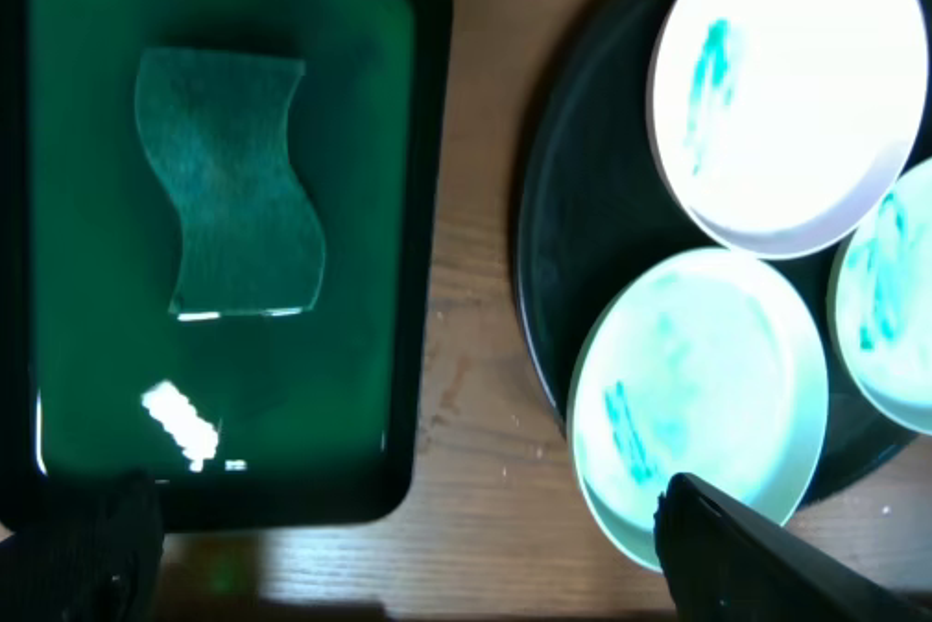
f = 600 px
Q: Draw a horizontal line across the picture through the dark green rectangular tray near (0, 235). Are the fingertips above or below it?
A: Below.
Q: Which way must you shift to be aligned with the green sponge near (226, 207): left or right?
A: Left.
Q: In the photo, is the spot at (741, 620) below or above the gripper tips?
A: Below.
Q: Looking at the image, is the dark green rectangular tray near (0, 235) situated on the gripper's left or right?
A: Left.
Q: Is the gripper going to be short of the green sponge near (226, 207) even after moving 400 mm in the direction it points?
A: No.
